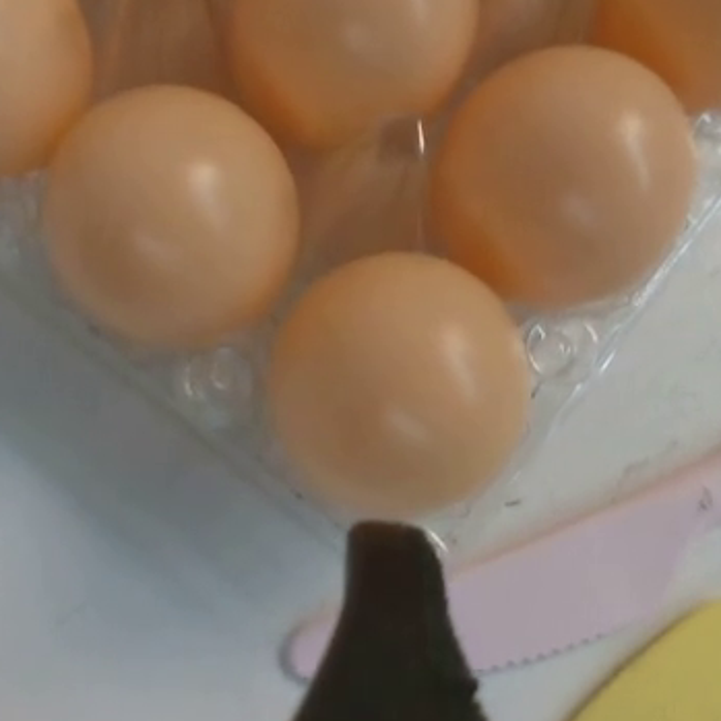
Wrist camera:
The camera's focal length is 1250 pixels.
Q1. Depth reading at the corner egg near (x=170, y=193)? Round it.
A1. Around 20cm

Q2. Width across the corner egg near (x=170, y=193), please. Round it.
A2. Around 4cm

